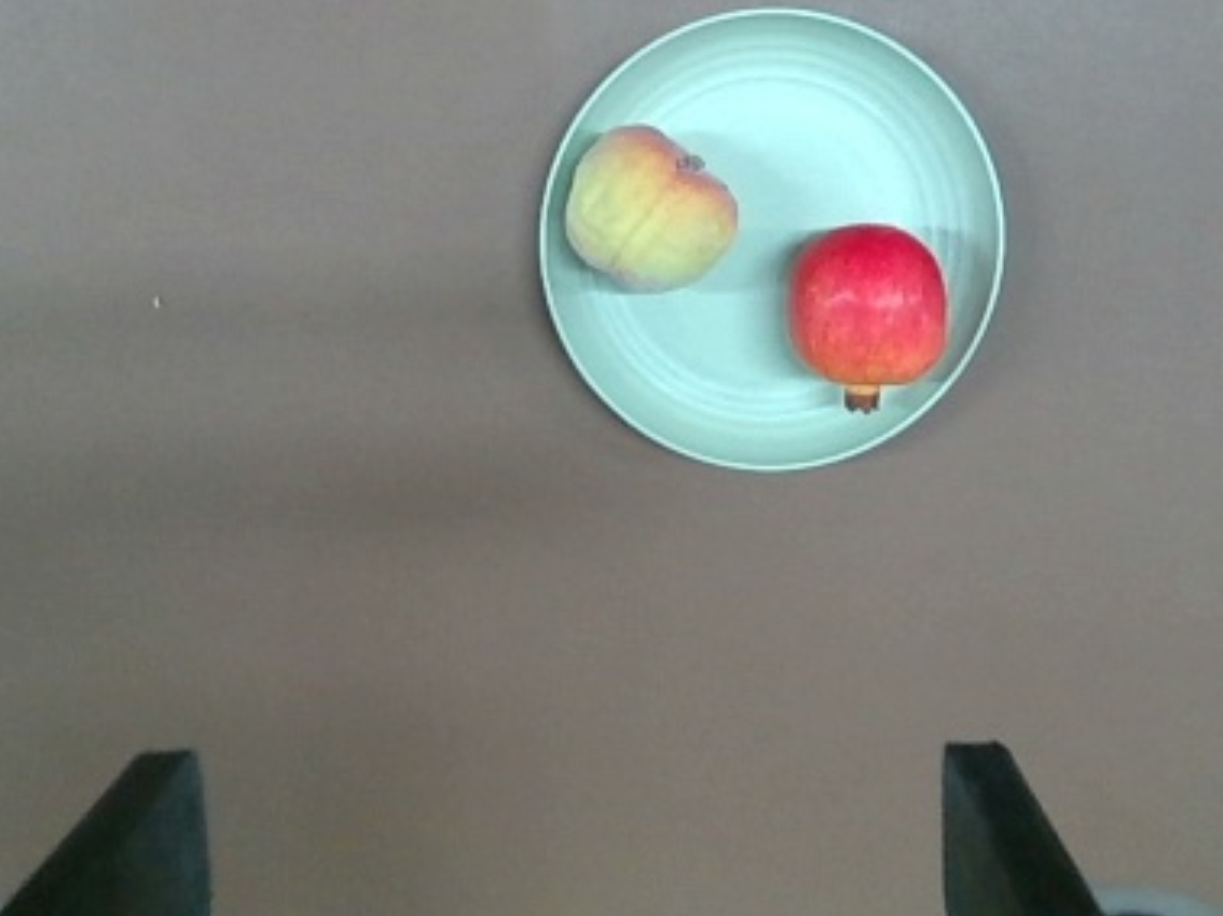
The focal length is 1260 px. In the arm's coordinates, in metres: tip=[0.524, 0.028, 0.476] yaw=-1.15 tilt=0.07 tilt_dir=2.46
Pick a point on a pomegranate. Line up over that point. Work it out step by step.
Pomegranate: at (868, 283)
Going straight down, the gripper lands at: (687, 292)
Error right in the picture ~ 0.083 m
Error up in the picture ~ 0.013 m
Picture right, in the arm's axes = (cos(yaw), sin(yaw)) = (cos(-1.15), sin(-1.15)) = (0.408, -0.913)
Picture up, in the arm's axes = (-sin(yaw), cos(yaw)) = (0.913, 0.408)
Move = error right * picture right + error up * picture up = 0.083 * (0.408, -0.913) + 0.013 * (0.913, 0.408) = (0.046, -0.070) m
Goal = tip + move = (0.524, 0.028) + (0.046, -0.070) = (0.570, -0.042) m
Length of the move = sqrt(0.046**2 + (-0.070)**2) = 0.084 m
Lined up to begin with (within 0.02 m)? 0.084 >= 0.02, so no
